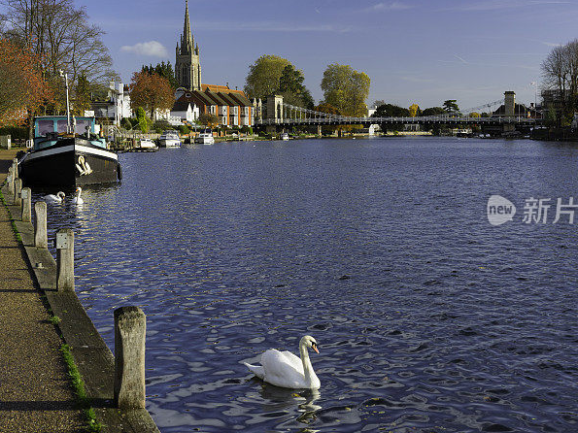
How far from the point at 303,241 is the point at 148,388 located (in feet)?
39.3

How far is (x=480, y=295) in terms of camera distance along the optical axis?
13815 millimetres

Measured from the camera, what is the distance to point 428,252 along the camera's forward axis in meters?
18.6

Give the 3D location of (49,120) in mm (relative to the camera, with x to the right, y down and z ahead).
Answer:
(-13598, -5431, 38482)

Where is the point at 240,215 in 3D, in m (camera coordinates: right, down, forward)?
(-1.95, -0.06, 27.11)

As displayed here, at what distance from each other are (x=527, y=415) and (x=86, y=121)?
3575 centimetres

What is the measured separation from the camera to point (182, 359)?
399 inches

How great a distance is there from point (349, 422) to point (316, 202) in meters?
24.3

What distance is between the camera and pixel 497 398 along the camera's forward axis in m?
8.82

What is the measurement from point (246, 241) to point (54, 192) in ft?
57.2

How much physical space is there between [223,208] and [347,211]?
17.7 feet

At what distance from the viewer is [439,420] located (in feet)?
26.8

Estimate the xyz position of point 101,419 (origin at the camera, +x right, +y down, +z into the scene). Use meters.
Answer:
(-1.91, 2.07, 6.92)

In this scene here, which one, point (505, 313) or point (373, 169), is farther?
point (373, 169)

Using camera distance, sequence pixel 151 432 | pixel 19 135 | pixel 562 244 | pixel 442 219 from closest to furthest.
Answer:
pixel 151 432
pixel 562 244
pixel 442 219
pixel 19 135

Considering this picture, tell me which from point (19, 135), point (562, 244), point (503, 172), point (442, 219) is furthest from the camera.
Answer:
point (19, 135)

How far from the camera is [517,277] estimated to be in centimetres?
1567

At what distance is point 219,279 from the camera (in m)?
15.3

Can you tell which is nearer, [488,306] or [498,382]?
[498,382]

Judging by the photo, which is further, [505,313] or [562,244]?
[562,244]

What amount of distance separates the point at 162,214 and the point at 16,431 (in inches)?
817

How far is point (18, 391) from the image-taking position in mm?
7426

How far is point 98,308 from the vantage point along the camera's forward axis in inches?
498
